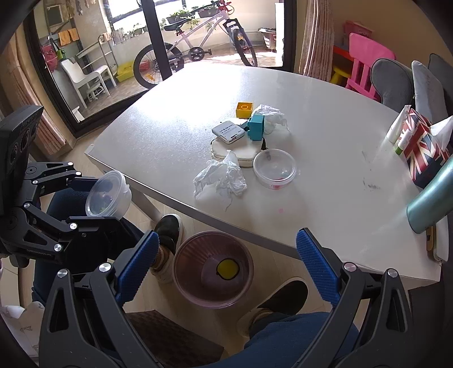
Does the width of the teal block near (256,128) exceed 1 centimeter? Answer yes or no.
Yes
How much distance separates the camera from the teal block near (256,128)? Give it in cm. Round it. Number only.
26
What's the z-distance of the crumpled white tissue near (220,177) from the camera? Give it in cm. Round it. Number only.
23
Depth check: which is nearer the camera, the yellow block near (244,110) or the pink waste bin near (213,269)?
yellow block
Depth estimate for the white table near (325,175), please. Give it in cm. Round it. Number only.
24
